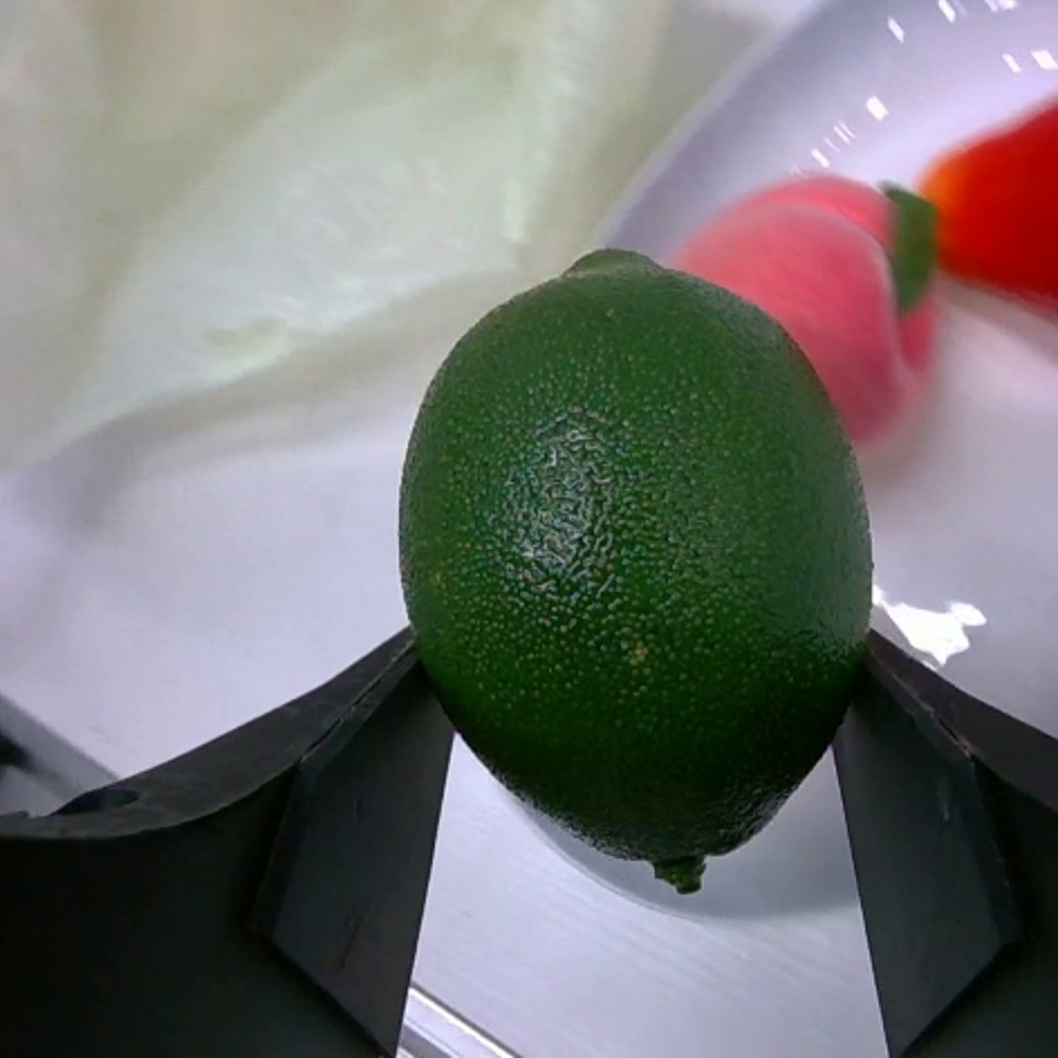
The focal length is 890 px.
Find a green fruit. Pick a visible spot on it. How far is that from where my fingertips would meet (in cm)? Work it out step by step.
Where the fingertips would meet: at (642, 640), depth ≈ 14.9 cm
Green fruit: at (639, 610), depth ≈ 9.8 cm
Forward = object depth - fingertip depth = 9.8 - 14.9 = -5.1 cm
Right of the fingertips ≈ 0.0 cm
Down from the fingertips ≈ -1.0 cm
Straight-line distance = √(forward² + right² + down²) = √((-5.1)² + 0.0² + (-1.0)²) = 5.2 cm
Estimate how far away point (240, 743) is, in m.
0.09
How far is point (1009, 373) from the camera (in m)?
0.25
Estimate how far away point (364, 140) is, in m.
0.34
